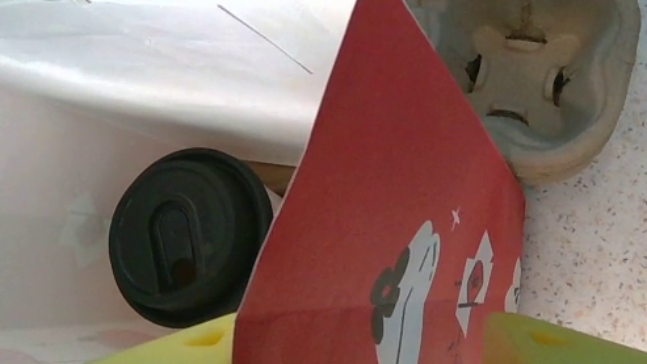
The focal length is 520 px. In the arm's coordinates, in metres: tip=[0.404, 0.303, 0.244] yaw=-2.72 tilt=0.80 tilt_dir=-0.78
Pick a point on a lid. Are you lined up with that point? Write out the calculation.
Lid: pixel (189, 235)
Going straight down, the gripper lands at: (436, 322)
Error right in the picture ≈ -0.133 m
Error up in the picture ≈ 0.034 m
Picture right, in the arm's axes = (cos(yaw), sin(yaw)) = (cos(-2.72), sin(-2.72)) = (-0.912, -0.409)
Picture up, in the arm's axes = (-sin(yaw), cos(yaw)) = (0.409, -0.912)
Move = error right × picture right + error up × picture up = -0.133 × (-0.912, -0.409) + 0.034 × (0.409, -0.912) = (0.135, 0.023) m
Target = tip + move = (0.404, 0.303) + (0.135, 0.023) = (0.539, 0.326) m
Distance to move = √(0.135² + 0.023²) = 0.137 m
Lined up (within 0.02 m)? 0.137 ≥ 0.02, so no
